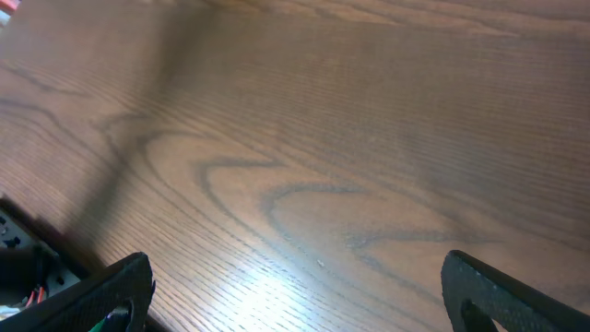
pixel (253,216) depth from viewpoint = 305 mm
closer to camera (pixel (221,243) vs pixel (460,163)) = pixel (460,163)
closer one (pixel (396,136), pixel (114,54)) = pixel (396,136)
